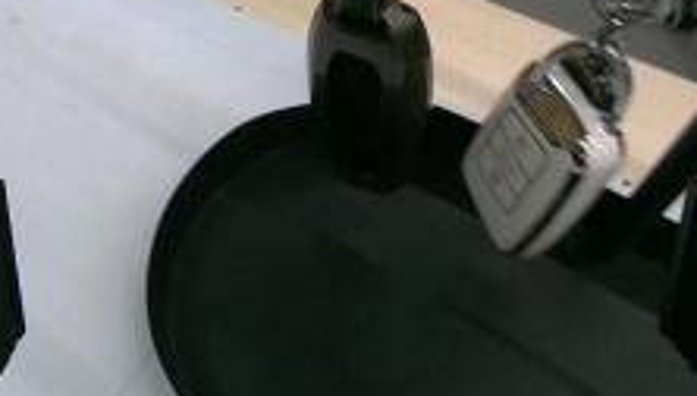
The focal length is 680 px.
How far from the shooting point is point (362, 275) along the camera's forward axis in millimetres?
277

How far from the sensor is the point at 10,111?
0.313m

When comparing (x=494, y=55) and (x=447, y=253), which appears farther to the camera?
(x=494, y=55)

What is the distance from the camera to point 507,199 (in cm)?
20.6

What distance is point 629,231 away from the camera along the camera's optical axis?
25.3 cm

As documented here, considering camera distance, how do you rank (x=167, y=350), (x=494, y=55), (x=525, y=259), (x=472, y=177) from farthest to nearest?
(x=494, y=55)
(x=525, y=259)
(x=167, y=350)
(x=472, y=177)

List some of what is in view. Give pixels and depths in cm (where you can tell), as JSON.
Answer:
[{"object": "silver car key fob", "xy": [541, 149], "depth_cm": 18.6}, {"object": "black key fob", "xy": [372, 77]}]

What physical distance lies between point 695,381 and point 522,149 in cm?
12.9

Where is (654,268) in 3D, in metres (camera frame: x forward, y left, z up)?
(0.279, -0.117, -0.027)

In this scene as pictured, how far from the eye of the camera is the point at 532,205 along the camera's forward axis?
0.640 ft

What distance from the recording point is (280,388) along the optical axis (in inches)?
10.05

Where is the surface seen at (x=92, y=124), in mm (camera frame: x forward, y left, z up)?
(311, 121, 35)

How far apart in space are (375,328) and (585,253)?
0.087 meters

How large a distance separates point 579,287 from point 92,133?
0.724ft

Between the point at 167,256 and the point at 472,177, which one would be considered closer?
the point at 472,177

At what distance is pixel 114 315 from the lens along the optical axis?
268mm

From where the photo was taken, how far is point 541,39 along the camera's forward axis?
0.359 metres

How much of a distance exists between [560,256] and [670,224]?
0.136 ft
